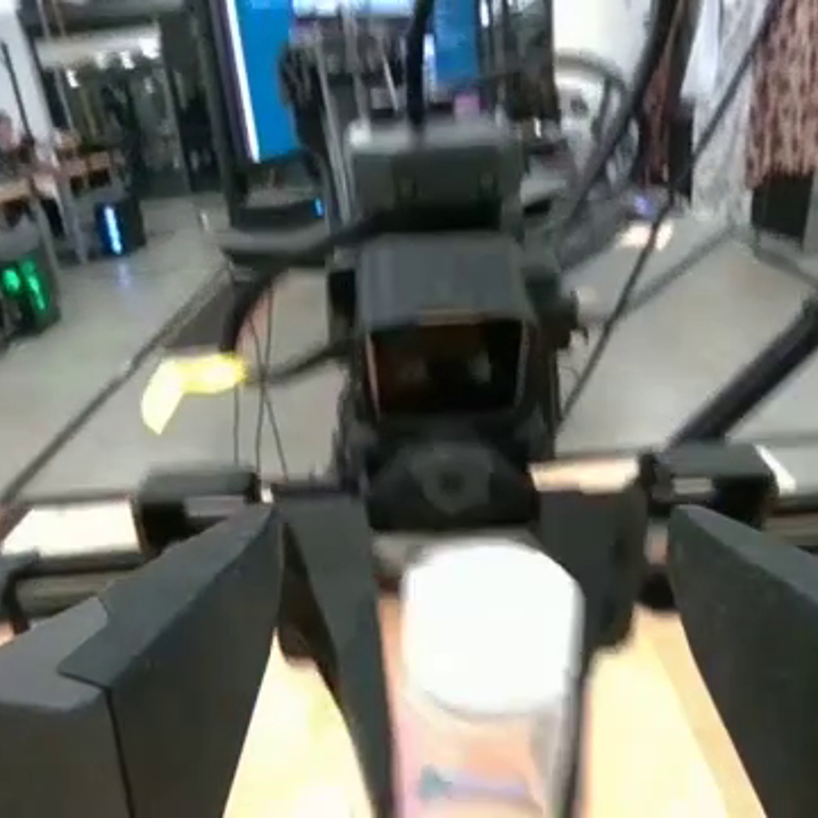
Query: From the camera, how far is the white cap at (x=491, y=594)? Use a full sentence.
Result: Judging by eye, the white cap at (x=491, y=594) is 13.5 cm from the camera.
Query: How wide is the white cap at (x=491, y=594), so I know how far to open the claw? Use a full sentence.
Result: The breadth of the white cap at (x=491, y=594) is about 3.3 cm.
